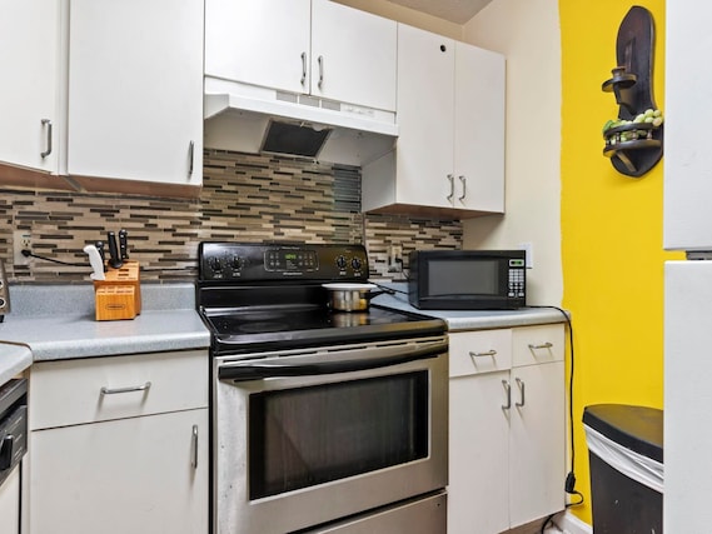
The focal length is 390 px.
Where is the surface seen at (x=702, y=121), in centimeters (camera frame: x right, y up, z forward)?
(42, 18, 49)

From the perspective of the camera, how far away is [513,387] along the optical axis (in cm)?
157

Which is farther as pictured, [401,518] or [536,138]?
[536,138]

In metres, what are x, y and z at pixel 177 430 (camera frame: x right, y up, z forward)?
(-0.49, -0.45, 1.04)

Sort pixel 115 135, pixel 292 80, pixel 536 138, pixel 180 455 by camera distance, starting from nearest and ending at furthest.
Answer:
1. pixel 180 455
2. pixel 115 135
3. pixel 292 80
4. pixel 536 138

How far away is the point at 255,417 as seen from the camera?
1113mm

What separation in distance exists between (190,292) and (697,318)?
1.60m

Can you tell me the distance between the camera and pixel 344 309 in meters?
1.68

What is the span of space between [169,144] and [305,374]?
93cm

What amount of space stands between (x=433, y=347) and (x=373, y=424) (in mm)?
334

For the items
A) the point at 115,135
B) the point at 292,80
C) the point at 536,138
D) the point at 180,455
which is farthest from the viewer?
the point at 536,138

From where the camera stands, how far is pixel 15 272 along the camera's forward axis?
4.56ft

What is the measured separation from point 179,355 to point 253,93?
1.01m

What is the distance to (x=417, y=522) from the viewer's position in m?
1.35

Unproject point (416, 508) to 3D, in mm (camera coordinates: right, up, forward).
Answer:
(205, -833, 1349)

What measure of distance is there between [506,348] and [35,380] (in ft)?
4.91

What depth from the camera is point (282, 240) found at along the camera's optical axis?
1.85 metres

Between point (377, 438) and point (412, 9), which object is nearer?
point (377, 438)

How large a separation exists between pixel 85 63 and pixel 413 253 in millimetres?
1417

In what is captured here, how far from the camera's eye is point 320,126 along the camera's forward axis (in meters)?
1.52

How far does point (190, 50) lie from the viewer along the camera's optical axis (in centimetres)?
135

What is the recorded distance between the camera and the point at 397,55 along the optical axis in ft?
5.74

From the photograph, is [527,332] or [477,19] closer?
[527,332]
